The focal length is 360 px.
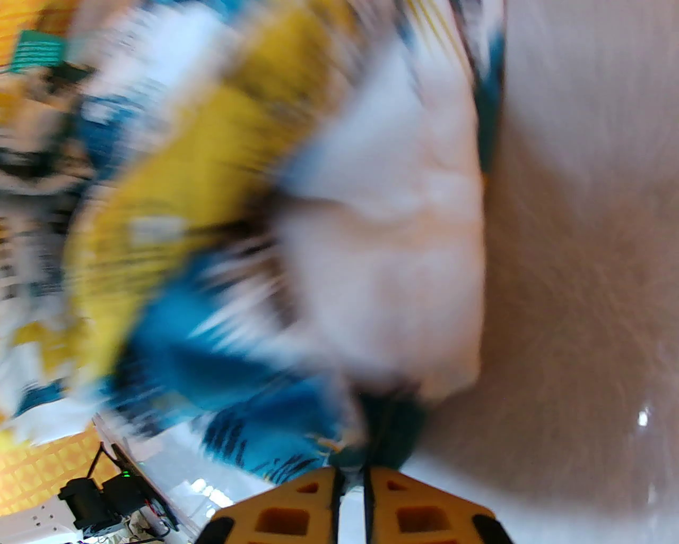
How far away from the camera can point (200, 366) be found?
8.3 centimetres

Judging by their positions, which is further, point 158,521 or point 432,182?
point 158,521

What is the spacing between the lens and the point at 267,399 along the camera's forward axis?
0.285ft

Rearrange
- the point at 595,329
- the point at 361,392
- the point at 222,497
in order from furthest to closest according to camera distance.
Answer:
the point at 222,497
the point at 361,392
the point at 595,329

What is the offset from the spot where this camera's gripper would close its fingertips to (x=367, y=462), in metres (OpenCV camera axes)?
(0.005, -0.001, 0.000)

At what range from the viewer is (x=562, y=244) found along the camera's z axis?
60mm

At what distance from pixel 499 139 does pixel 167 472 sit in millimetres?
323

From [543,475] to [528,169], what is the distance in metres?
0.07

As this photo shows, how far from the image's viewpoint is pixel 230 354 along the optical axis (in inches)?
3.19

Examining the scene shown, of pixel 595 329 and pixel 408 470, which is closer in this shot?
pixel 595 329

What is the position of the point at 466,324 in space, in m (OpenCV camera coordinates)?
(0.027, 0.008, 0.074)

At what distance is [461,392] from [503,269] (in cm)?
3.2

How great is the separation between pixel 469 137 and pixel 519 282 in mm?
31

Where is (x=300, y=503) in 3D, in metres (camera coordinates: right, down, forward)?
(-0.009, 0.047, 0.067)

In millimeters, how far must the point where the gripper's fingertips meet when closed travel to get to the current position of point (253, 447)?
28

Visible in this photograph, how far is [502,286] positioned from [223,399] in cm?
7.2

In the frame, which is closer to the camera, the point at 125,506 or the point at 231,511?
the point at 231,511

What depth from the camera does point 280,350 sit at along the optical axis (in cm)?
8.0

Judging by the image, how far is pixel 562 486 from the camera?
6.7 centimetres

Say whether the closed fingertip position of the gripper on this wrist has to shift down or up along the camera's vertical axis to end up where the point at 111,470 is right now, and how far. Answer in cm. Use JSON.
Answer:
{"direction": "down", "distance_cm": 21.9}

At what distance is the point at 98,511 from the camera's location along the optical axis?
0.32 m

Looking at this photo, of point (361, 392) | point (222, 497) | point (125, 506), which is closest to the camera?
point (361, 392)

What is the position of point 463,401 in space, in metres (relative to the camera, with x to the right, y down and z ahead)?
(0.030, 0.027, 0.080)

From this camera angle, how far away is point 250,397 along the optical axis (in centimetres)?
8.7

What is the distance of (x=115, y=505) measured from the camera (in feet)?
1.17

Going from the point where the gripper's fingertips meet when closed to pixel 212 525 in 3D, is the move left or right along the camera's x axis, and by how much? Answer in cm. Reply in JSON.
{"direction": "left", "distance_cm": 2.8}

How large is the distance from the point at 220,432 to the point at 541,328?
0.291ft
